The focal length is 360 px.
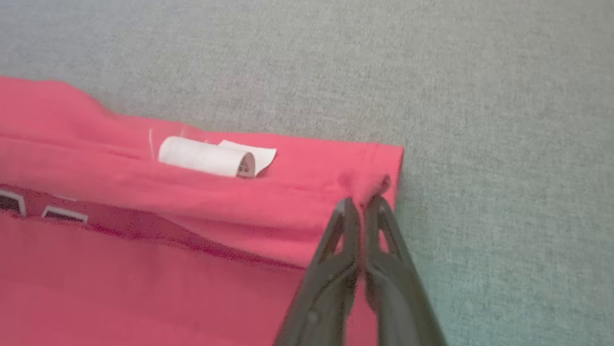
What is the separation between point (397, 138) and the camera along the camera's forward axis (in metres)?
0.188

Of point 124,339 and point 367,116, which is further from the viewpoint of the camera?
point 367,116

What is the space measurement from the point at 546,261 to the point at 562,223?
0.071ft

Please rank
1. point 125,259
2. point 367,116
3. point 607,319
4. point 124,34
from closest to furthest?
point 607,319, point 125,259, point 367,116, point 124,34

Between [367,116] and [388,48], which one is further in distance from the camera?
[388,48]

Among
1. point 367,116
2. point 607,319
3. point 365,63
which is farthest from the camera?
point 365,63

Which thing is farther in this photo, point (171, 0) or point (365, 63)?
point (171, 0)

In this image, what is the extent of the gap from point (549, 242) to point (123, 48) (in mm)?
278

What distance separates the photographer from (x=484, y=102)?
0.633 feet

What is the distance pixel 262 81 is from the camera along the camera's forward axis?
0.724 feet

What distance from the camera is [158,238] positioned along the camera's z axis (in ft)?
0.577

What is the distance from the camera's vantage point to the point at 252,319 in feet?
0.495

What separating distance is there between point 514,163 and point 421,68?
0.079 meters

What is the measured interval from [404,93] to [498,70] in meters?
0.061

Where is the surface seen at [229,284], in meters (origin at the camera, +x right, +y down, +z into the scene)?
(-0.033, 0.048, 0.159)

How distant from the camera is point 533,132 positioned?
0.179 meters

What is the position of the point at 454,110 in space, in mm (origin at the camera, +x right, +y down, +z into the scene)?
(82, -35, 192)

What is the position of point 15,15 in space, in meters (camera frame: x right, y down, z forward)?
(-0.223, -0.121, 0.302)

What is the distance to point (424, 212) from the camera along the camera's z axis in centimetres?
16.7

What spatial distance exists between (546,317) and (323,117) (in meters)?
0.144

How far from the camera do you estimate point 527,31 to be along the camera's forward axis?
0.221 meters

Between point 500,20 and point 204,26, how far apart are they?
0.659ft

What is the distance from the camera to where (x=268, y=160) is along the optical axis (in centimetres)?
16.8
